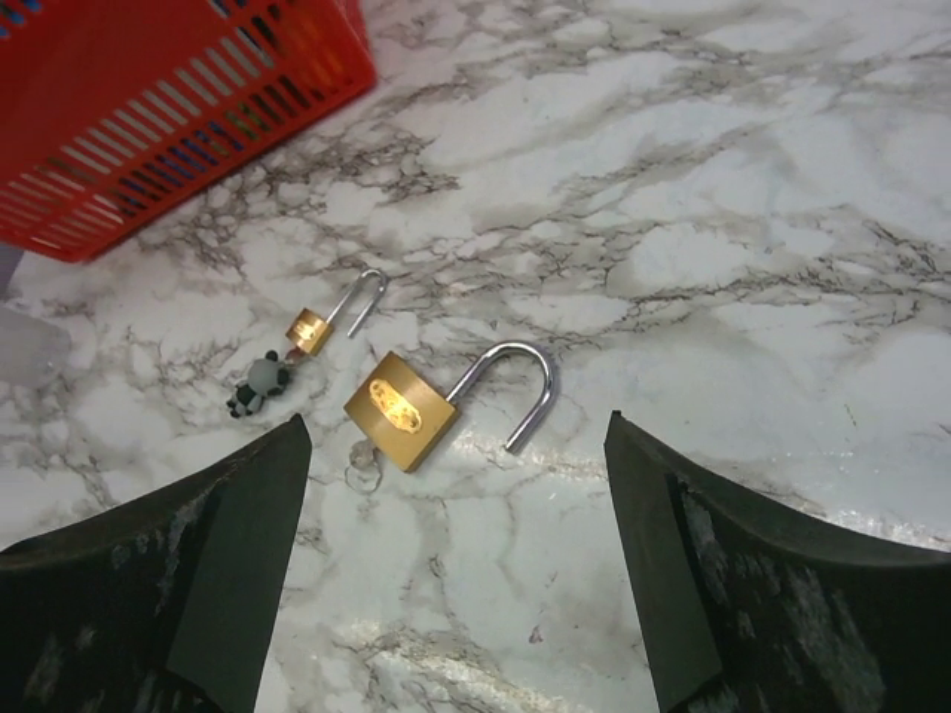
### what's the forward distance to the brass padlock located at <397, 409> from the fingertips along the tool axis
about 5.1 in

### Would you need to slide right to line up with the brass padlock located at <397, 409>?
no

